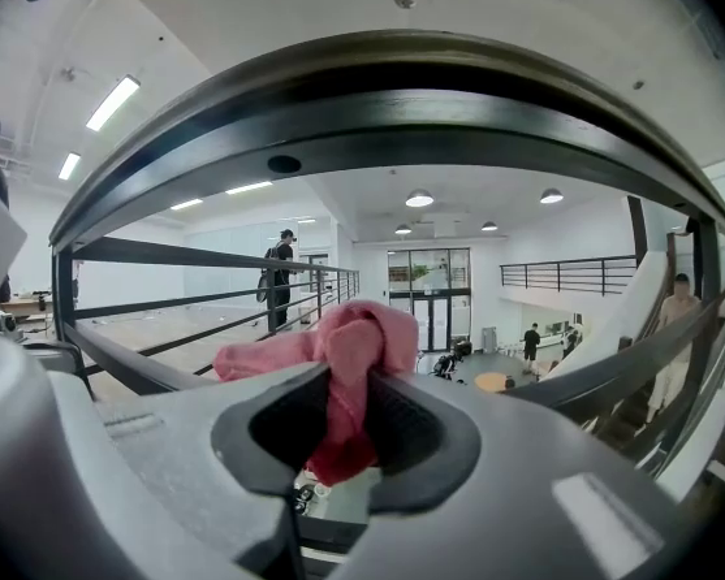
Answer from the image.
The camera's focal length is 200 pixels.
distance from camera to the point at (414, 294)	718 centimeters.
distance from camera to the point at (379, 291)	713 centimeters.
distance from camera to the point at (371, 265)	707 centimeters.
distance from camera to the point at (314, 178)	218 centimeters.
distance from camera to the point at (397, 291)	719 centimeters.
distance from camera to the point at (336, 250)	431 centimeters.
